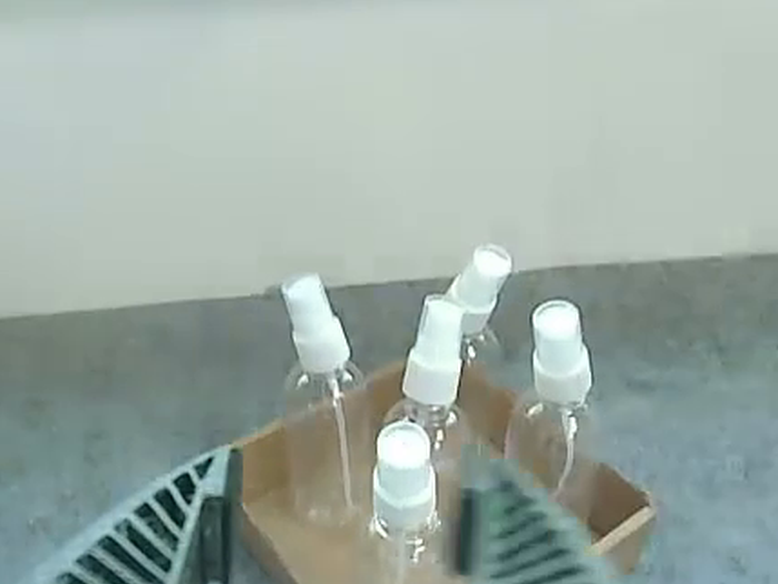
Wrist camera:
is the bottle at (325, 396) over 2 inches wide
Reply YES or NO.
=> NO
